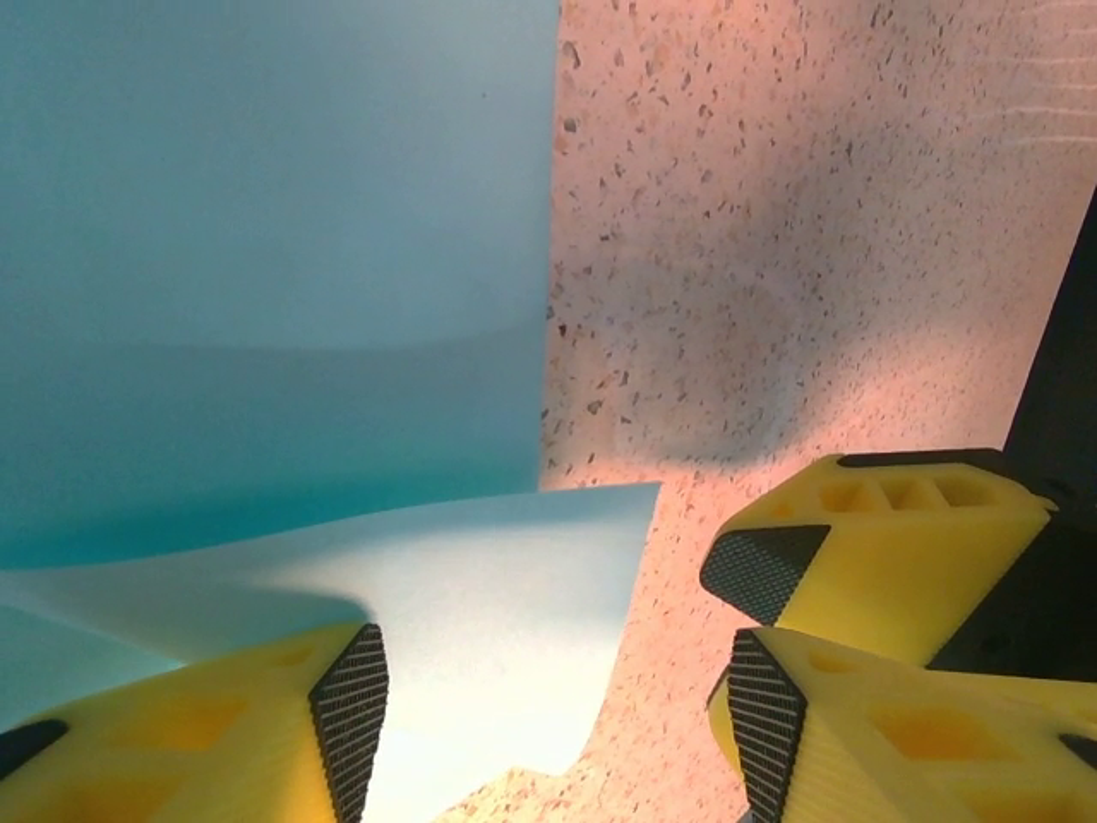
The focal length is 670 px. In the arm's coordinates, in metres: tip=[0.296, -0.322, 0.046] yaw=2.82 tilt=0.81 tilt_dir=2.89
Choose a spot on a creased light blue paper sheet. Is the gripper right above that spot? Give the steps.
Creased light blue paper sheet: at (497, 595)
Where the gripper would land: (419, 555)
Gap right in the image ≈ 0.017 m
Gap up in the image ≈ -0.019 m
Image right, in the arm's axes = (cos(yaw), sin(yaw)) = (cos(2.82), sin(2.82)) = (-0.949, 0.316)
Image up, in the arm's axes = (-sin(yaw), cos(yaw)) = (-0.316, -0.949)
Move = gap right × image right + gap up × image up = 0.017 × (-0.949, 0.316) + (-0.019) × (-0.316, -0.949) = (-0.010, 0.023) m
Goal = tip + move = (0.296, -0.322) + (-0.010, 0.023) = (0.286, -0.299) m
Length of the move = √((-0.010)² + 0.023²) = 0.025 m
Lined up (within 0.02 m)? 0.025 ≥ 0.02, so no
